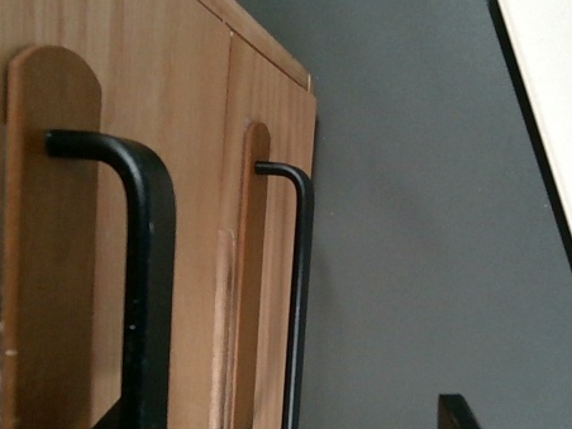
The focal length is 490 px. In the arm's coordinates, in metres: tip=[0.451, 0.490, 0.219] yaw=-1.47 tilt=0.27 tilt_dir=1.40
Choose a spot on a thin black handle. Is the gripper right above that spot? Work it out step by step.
Thin black handle: pixel (147, 311)
Going straight down, the gripper lands at: (385, 286)
Error right in the picture ≈ -0.023 m
Error up in the picture ≈ 0.037 m (measured in the arm's xy plane; from this camera angle, the point appears below the landing spot)
Picture right, in the arm's axes = (cos(yaw), sin(yaw)) = (cos(-1.47), sin(-1.47)) = (0.101, -0.995)
Picture up, in the arm's axes = (-sin(yaw), cos(yaw)) = (0.995, 0.101)
Move = error right * picture right + error up * picture up = -0.023 * (0.101, -0.995) + 0.037 * (0.995, 0.101) = (0.034, 0.027) m
Target = tip + move = (0.451, 0.490) + (0.034, 0.027) = (0.485, 0.517) m
Length of the move = sqrt(0.034^2 + 0.027^2) = 0.043 m
Lined up (within 0.02 m)? 0.043 >= 0.02, so no
